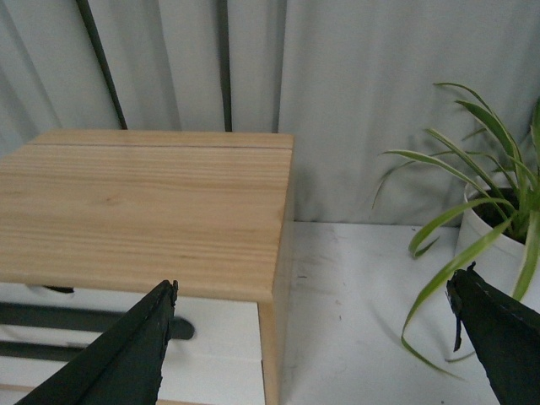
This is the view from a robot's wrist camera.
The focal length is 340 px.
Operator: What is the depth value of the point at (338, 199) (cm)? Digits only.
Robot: 57.8
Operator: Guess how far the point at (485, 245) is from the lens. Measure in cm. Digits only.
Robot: 37.7
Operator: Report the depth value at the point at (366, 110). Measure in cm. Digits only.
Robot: 46.9
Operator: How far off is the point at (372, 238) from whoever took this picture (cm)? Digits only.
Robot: 58.6
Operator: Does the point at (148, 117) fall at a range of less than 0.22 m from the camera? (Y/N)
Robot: N
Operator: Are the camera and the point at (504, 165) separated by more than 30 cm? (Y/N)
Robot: Y
